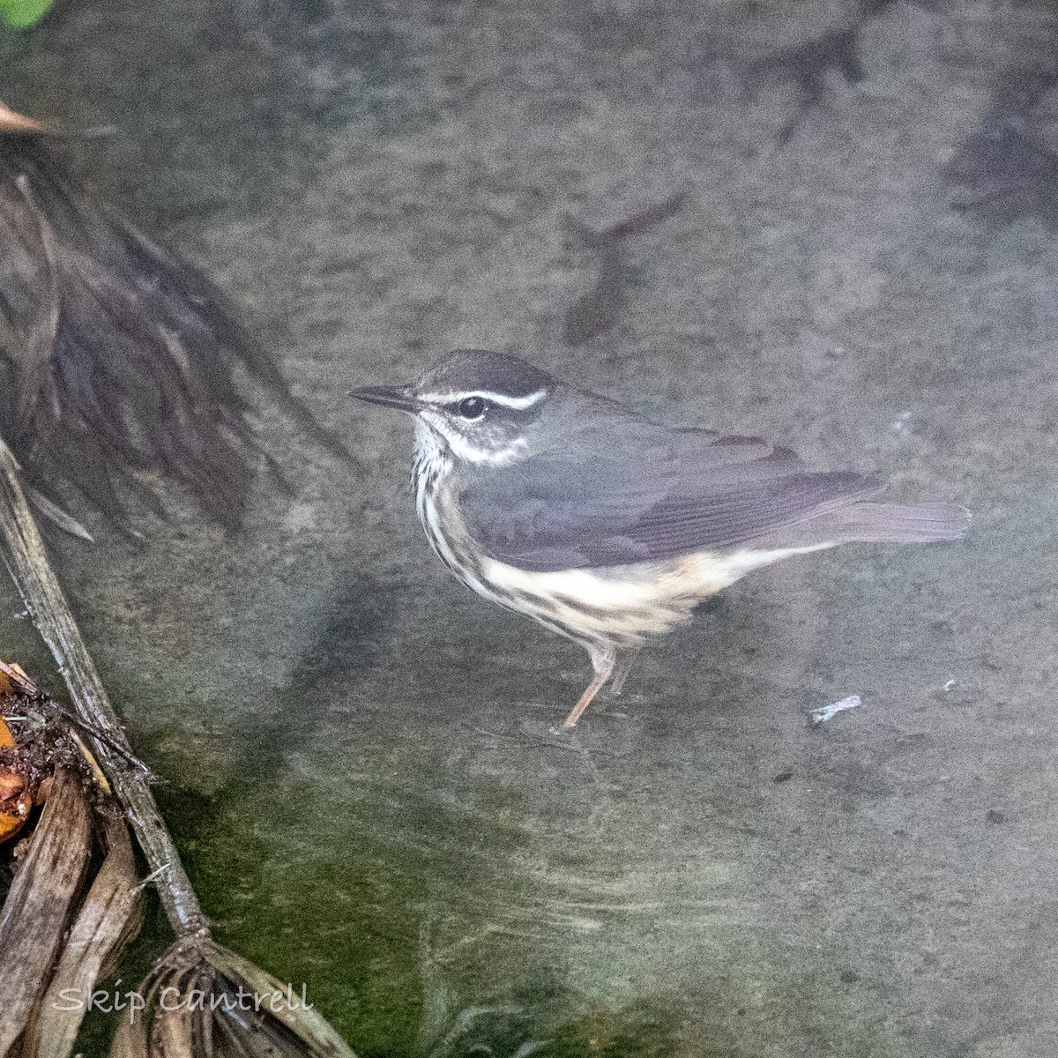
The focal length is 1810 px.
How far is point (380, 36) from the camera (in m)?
0.48
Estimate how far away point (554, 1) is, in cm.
48.6
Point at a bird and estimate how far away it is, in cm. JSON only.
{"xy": [615, 506], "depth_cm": 41.2}
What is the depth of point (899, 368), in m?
0.44
